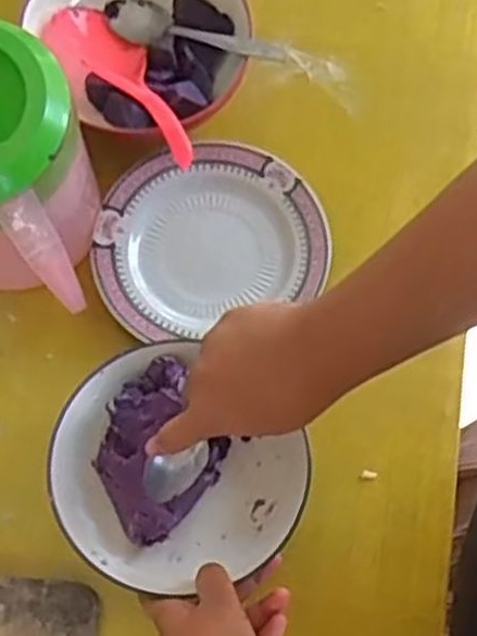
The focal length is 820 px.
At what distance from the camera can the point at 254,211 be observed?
0.66 m

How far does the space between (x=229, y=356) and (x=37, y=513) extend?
0.711 feet

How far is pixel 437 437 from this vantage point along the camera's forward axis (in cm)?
59.4

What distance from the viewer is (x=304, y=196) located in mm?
662

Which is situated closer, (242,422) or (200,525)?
(242,422)

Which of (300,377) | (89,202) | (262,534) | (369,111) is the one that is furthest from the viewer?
(369,111)

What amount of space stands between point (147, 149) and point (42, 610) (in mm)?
353

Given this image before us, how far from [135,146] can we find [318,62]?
0.593 feet

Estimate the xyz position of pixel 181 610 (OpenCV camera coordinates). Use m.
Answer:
(-0.034, 0.178, 0.483)

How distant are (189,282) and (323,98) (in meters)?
0.20

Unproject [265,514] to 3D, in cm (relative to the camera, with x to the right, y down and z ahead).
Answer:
(1.9, 13.8, 56.2)

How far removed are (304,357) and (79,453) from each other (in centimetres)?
19.7

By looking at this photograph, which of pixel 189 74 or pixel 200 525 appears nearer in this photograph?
pixel 200 525

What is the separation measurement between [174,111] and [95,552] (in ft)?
1.07

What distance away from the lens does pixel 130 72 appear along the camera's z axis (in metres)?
0.69

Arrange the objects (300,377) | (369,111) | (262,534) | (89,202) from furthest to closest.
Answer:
(369,111)
(89,202)
(262,534)
(300,377)

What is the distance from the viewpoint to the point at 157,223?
660 mm

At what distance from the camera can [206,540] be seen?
564mm

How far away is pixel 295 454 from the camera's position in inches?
22.69

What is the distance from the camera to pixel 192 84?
0.67m

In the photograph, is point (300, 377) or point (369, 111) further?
point (369, 111)

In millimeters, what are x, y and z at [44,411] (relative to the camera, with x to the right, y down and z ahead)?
(-148, 72, 626)

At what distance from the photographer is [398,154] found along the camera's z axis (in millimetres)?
691
